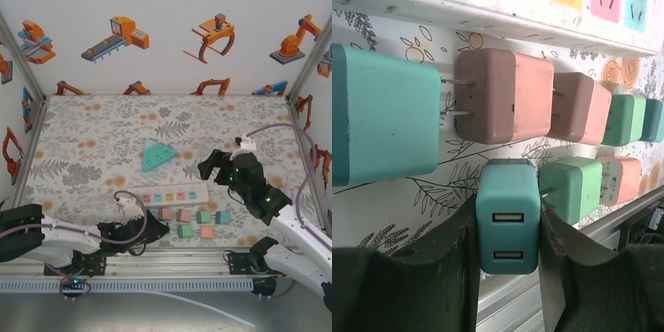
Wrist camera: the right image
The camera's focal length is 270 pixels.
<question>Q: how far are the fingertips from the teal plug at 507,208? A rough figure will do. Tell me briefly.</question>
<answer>The distance from the fingertips to the teal plug at 507,208 is 43 mm.</answer>
